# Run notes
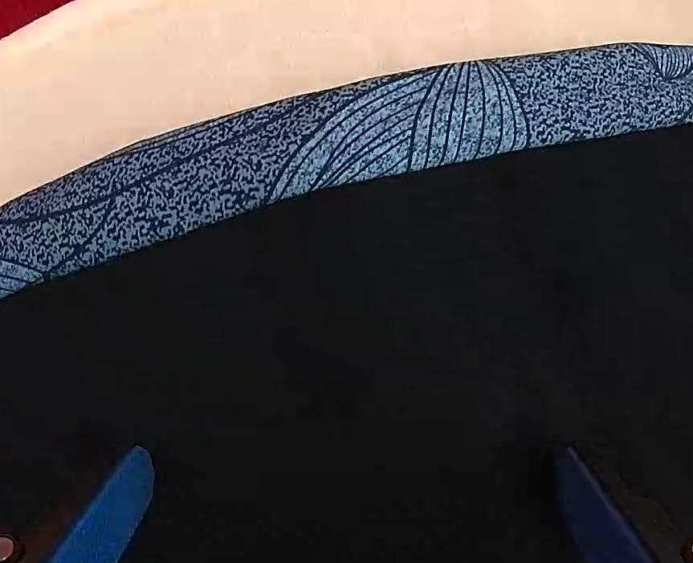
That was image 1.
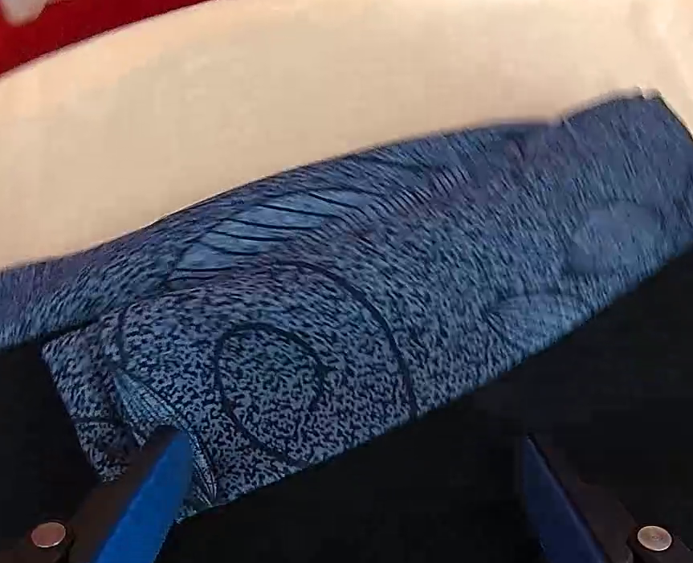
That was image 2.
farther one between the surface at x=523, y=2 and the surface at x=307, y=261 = The surface at x=523, y=2.
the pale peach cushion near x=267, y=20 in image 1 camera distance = 6.9 inches.
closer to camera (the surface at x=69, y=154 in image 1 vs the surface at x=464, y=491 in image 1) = The surface at x=464, y=491 in image 1.
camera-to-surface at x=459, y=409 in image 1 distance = 4.5 inches.
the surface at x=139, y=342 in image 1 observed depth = 4.8 inches.
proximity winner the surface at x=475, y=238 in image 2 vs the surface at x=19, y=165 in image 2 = The surface at x=475, y=238 in image 2.
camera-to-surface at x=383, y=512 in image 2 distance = 4.1 inches.
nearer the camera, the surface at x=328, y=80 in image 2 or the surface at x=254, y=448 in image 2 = The surface at x=254, y=448 in image 2.
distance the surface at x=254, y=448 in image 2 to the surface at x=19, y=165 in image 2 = 7.1 inches.
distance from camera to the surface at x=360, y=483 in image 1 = 4.3 inches.
